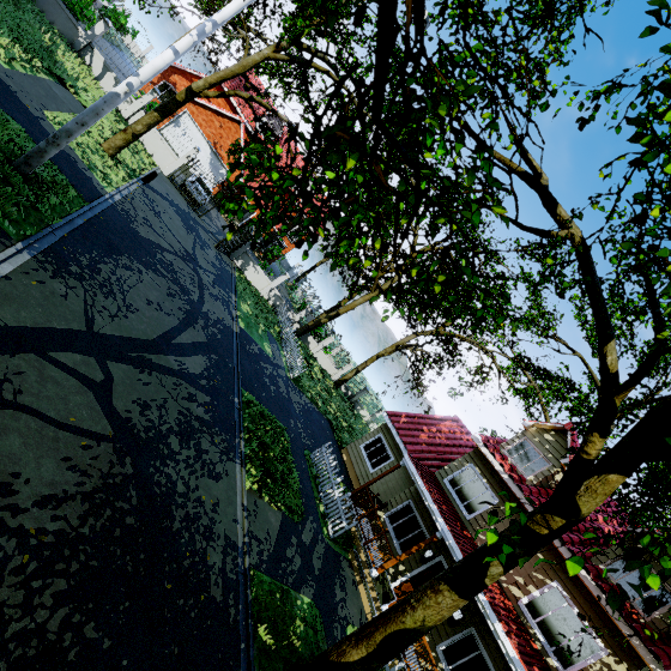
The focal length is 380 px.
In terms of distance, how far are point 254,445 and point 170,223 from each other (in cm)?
1216

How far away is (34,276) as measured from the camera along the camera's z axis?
24.9ft

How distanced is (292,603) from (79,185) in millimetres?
13141

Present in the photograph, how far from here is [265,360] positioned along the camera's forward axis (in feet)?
61.7

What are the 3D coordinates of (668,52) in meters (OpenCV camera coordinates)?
(3.08, -2.62, 3.68)

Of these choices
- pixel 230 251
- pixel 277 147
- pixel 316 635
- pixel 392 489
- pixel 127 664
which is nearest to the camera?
pixel 277 147

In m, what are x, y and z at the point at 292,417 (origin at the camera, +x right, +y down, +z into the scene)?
(-1.93, 3.74, 17.14)

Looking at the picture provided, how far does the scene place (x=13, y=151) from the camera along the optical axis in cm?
952

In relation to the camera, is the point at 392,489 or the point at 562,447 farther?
the point at 392,489

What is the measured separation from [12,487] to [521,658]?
11.8 m

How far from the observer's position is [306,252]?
210 inches

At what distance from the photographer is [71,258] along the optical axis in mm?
9144

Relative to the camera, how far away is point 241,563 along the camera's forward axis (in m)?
7.97

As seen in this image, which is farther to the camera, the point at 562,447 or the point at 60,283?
the point at 562,447

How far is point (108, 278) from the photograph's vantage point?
33.2 ft

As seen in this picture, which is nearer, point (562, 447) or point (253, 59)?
point (562, 447)

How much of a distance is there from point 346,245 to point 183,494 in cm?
605

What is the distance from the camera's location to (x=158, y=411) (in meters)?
8.54

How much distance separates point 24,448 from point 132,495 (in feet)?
6.10

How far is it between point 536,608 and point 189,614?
10.9 m

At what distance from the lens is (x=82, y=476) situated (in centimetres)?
578

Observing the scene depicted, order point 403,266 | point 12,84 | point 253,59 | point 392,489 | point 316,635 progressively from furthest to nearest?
point 403,266 > point 392,489 > point 253,59 > point 12,84 > point 316,635

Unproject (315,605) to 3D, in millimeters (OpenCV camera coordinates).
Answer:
(-503, 6814, 9344)
